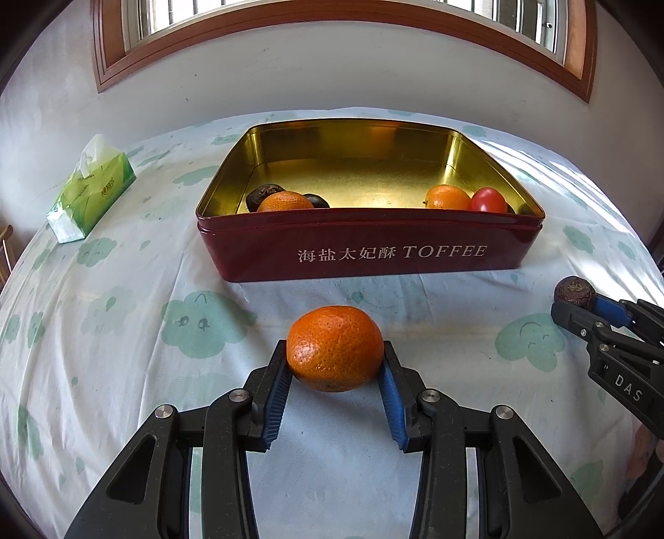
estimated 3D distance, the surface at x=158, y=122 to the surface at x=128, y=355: 731mm
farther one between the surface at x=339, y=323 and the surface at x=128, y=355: the surface at x=128, y=355
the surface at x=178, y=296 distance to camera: 150mm
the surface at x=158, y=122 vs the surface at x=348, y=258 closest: the surface at x=348, y=258
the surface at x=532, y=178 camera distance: 285mm
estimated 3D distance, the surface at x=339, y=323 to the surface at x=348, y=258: 59mm
